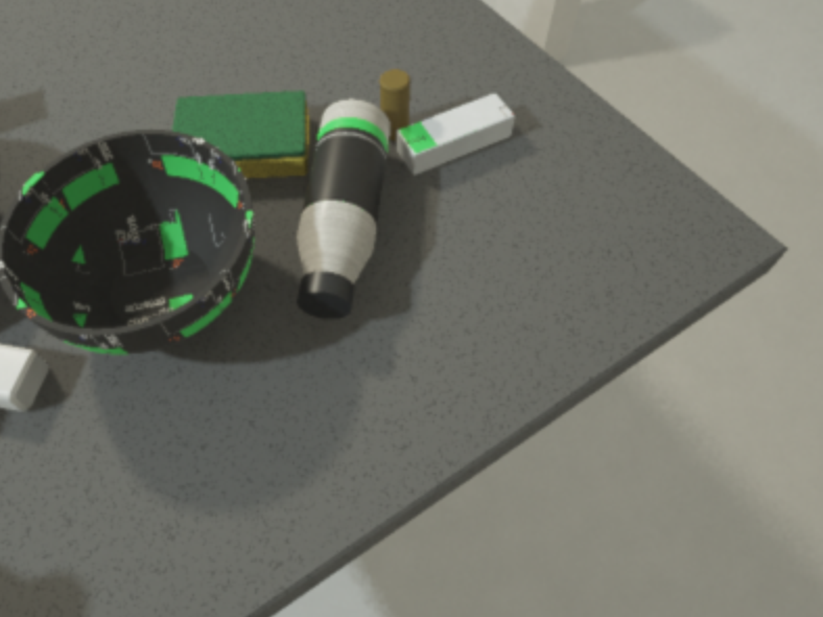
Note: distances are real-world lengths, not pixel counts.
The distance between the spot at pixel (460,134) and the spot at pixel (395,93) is 5.0cm.
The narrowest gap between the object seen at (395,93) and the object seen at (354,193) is 0.9cm.
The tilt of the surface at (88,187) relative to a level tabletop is 73°.
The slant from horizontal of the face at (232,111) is 0°.
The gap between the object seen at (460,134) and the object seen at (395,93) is 0.7cm.
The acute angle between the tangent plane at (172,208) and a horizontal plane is 50°.
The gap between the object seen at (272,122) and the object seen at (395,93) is 4.9cm.
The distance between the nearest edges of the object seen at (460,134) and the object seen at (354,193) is 0.5cm.
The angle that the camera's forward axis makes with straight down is 29°.
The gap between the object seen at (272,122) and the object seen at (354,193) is 0.7cm.
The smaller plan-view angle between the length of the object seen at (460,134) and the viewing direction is 59°.
